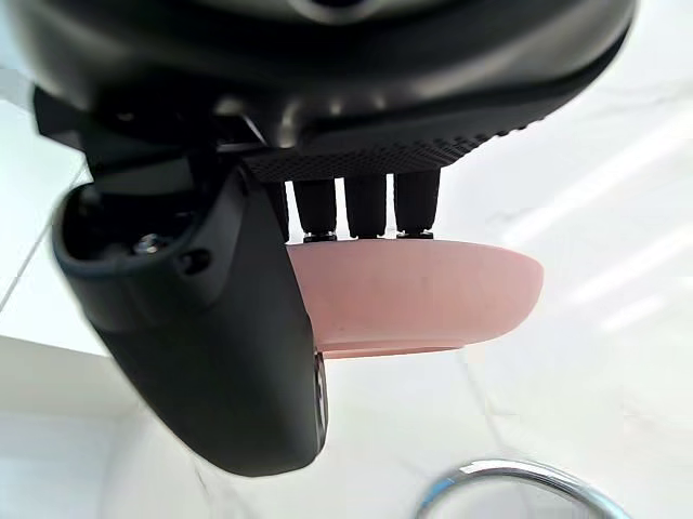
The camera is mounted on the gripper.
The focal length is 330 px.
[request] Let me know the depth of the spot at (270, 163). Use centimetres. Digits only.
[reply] 6.9
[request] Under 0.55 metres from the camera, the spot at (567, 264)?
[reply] yes
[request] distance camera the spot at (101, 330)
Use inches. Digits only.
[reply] 1.9
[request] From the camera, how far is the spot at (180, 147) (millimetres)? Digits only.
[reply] 52
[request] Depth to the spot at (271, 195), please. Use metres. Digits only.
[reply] 0.085
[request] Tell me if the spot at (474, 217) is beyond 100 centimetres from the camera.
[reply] no
